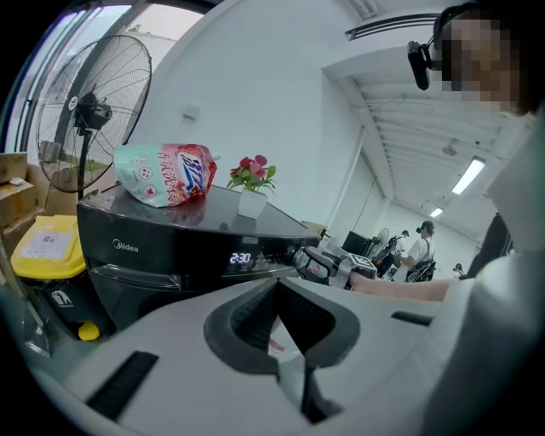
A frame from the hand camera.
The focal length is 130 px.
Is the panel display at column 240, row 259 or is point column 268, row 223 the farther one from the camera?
That would be point column 268, row 223.
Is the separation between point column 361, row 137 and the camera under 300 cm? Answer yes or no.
yes
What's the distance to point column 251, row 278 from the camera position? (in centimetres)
The depth is 27.2 cm.
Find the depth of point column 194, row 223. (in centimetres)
Estimated at 19.3 cm.
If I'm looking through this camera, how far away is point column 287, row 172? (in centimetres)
Its depth is about 117.1 cm.
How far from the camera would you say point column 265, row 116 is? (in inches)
Roughly 33.9 in from the viewpoint.
